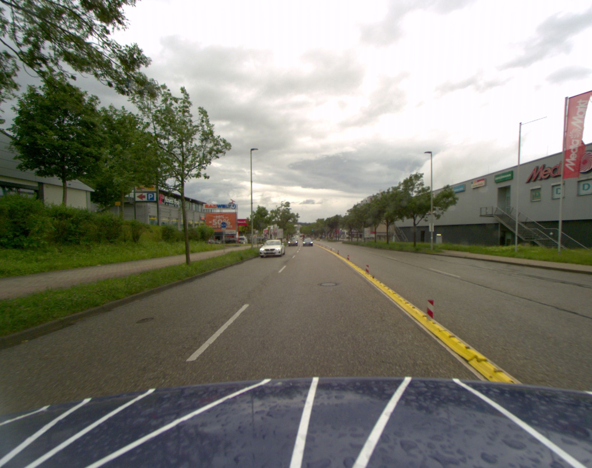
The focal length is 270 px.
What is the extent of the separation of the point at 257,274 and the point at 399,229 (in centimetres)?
6561

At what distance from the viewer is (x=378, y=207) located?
38.7m

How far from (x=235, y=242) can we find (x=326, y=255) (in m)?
31.1

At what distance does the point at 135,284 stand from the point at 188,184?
472 cm

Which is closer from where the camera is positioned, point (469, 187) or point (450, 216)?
point (469, 187)

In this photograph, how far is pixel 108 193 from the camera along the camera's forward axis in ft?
111

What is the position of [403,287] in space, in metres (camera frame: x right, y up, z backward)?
(3.53, -1.75, -8.64)

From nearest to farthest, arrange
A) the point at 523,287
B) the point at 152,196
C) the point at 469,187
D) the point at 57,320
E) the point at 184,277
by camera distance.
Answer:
the point at 57,320, the point at 523,287, the point at 184,277, the point at 152,196, the point at 469,187

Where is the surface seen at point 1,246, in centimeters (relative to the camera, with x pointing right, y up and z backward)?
(-1408, -64, -1432)

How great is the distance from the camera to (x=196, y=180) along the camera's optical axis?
42.4 feet

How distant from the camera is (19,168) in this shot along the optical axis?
20646 mm

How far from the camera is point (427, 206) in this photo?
2890 cm

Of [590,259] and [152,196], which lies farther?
[152,196]

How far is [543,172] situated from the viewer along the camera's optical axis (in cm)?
2787

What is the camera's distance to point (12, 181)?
24097 millimetres

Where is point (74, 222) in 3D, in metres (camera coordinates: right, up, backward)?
(-13.24, 0.67, -17.60)

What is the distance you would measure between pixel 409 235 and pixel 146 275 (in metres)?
64.9

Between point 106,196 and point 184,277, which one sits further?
point 106,196

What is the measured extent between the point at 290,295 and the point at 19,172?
28744mm

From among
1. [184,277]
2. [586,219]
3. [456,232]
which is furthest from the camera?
[456,232]

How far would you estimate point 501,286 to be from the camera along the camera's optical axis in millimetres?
8805

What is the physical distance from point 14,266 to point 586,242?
40494mm

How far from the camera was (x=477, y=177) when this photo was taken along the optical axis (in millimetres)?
39274
